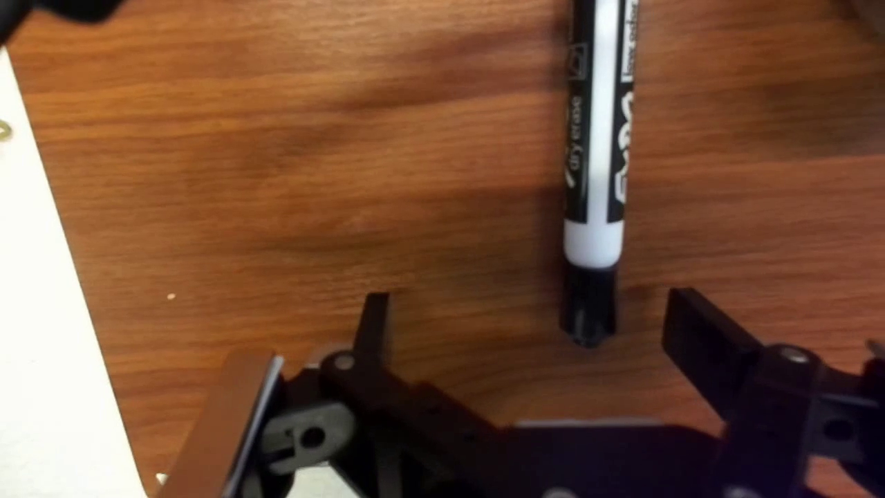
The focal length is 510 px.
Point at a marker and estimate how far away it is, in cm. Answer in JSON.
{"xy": [597, 213], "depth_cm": 14.3}
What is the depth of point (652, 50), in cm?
14.3
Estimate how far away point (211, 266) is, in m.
0.170
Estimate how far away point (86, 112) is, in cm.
15.7
